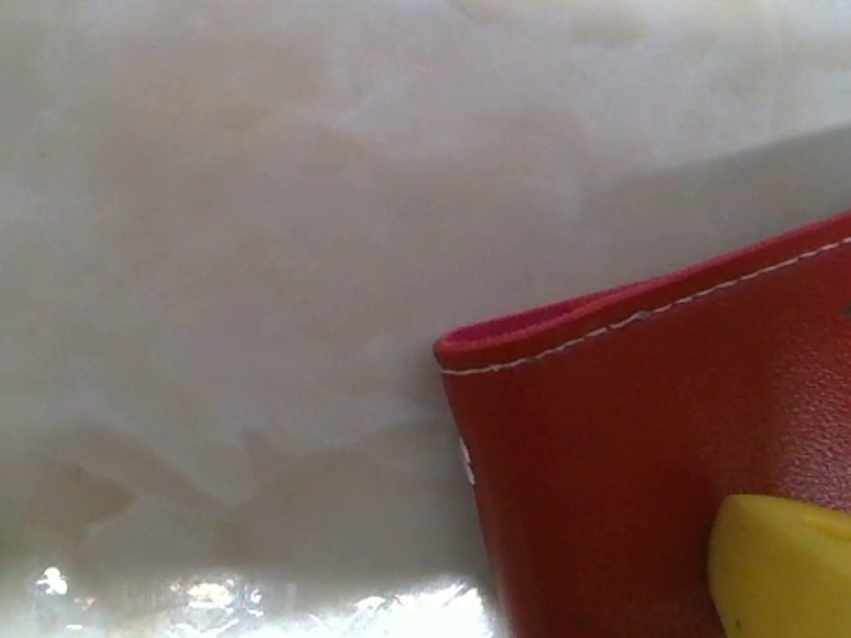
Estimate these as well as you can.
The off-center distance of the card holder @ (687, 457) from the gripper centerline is 0.042 m to the right.
